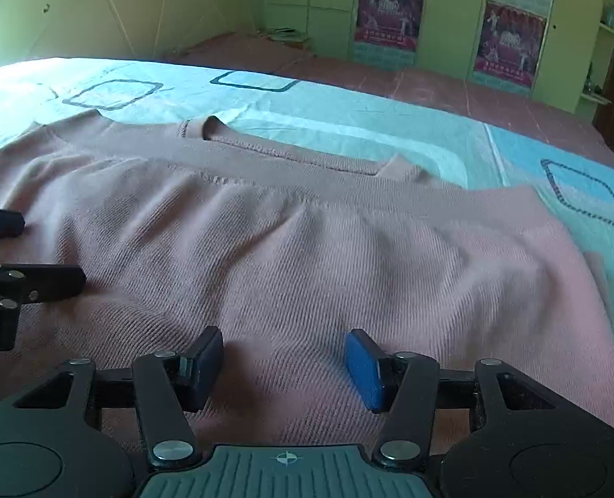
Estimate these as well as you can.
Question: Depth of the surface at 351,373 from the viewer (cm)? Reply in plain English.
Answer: The range from the camera to the surface at 351,373 is 14.3 cm.

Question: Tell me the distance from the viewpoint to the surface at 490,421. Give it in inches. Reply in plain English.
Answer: The surface at 490,421 has a depth from the camera of 2.4 in.

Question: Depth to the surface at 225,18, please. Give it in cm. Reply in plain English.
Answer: From the lens, the surface at 225,18 is about 177.1 cm away.

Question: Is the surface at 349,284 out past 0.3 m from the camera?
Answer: no

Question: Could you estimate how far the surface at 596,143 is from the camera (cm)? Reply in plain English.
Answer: From the viewpoint of this photo, the surface at 596,143 is 119.7 cm away.

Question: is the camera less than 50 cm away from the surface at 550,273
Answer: yes

